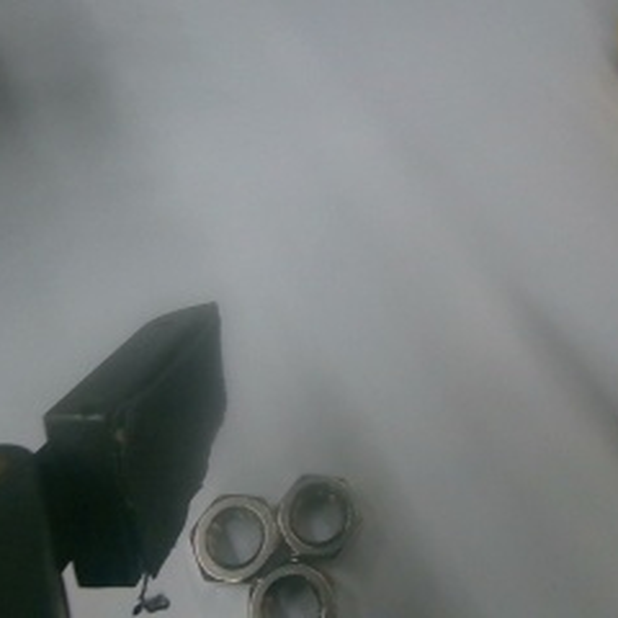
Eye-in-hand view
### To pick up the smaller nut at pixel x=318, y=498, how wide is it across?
0.8in

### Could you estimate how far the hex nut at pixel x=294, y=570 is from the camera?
5.5in

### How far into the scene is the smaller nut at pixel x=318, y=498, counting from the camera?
6.1in

